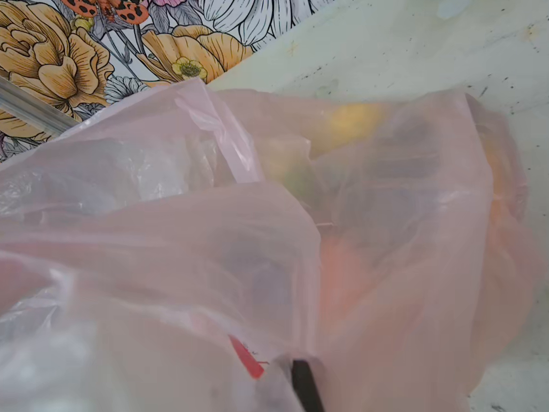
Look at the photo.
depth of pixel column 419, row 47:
13 in.
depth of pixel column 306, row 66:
18 in.
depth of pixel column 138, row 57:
24 in.
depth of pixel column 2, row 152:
27 in.
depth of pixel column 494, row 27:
11 in.
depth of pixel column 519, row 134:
9 in.
